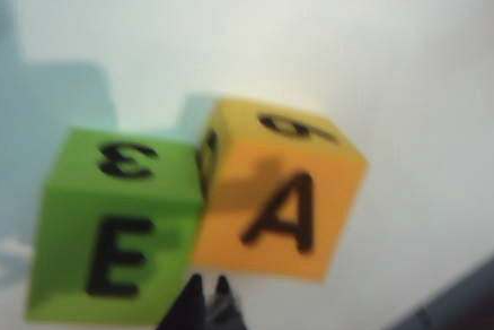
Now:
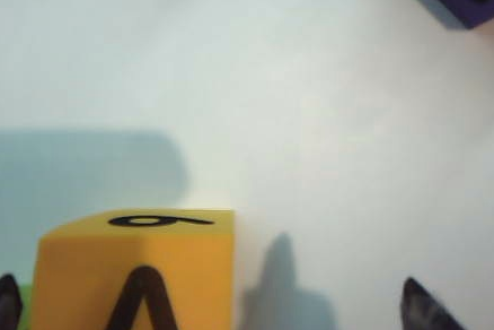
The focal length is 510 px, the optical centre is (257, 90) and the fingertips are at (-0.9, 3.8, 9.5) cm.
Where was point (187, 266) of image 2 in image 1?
[329, 175]
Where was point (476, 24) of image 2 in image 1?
out of view
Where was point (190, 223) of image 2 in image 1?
[322, 140]
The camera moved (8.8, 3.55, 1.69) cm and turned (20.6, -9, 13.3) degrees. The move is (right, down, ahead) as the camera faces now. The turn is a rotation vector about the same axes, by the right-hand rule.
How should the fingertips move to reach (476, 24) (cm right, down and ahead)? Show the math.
In image 1: out of view, so can't triangulate
Depth by eye ≈ 18.7 cm
Right of the camera = (x - centre x) * depth / focal length = (476 - 257) * 18.7 / 510 = 8.0 cm
Down from the camera = (y - centre y) * depth / focal length = (24 - 90) * 18.7 / 510 = -2.4 cm
From the fingertips = (right, down, depth) - fingertips = (8.0, -2.4, 18.7) - (-0.9, 3.8, 9.5) = (8.9, -6.2, 9.2) cm
Between the fingers? no
